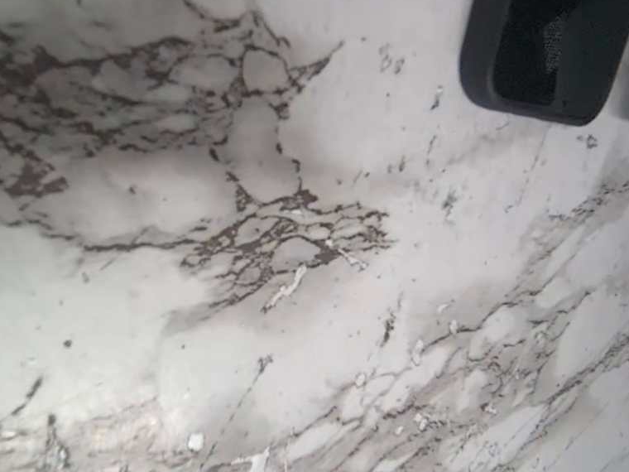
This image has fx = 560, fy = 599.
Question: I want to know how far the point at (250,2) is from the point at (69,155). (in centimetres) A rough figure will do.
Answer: Just about 5 cm.

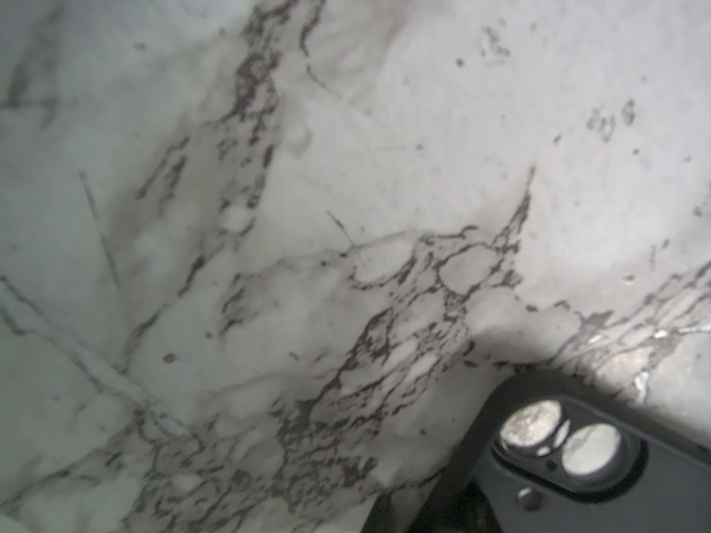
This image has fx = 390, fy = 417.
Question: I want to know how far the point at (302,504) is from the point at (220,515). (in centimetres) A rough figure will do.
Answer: Just about 2 cm.

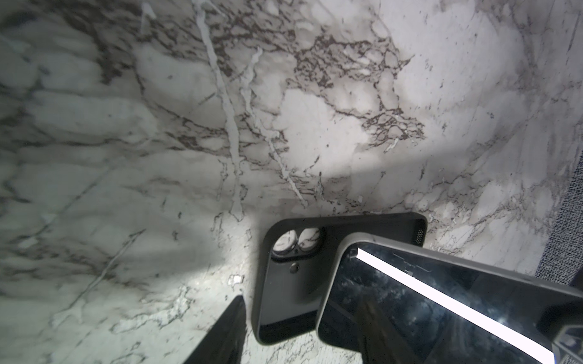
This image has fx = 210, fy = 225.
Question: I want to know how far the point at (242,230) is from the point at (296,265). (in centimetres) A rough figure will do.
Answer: Just about 4 cm.

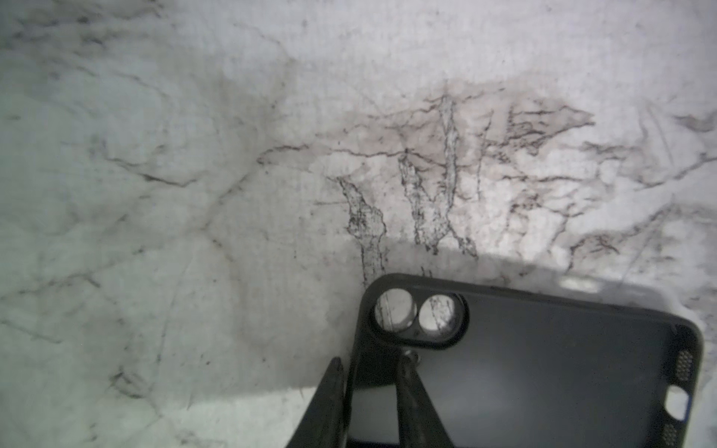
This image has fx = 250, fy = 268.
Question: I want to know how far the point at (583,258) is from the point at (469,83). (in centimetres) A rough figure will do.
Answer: Just about 8 cm.

